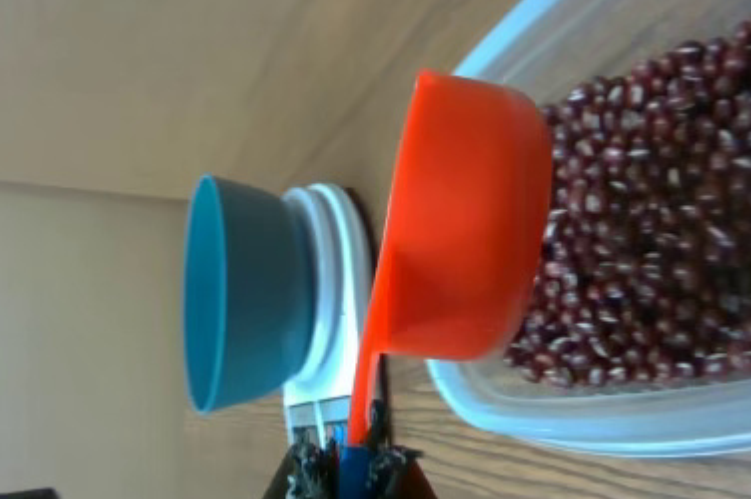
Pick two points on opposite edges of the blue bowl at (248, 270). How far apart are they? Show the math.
True size ≈ 13.9 cm
Edge pixels: (248, 186), (248, 400)
Size in the image = 400 - 186 = 214 px
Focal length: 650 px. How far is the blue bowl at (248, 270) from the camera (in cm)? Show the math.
Distance = focal length · true size / size in the image = 650 · 13.9 / 214 = 42.2 cm
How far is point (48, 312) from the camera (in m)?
1.111
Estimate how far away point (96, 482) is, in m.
1.116
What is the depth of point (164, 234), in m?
1.216
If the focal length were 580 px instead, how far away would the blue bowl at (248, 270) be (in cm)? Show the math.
Distance = focal length · true size / size in the image = 580 · 13.9 / 214 = 37.7 cm
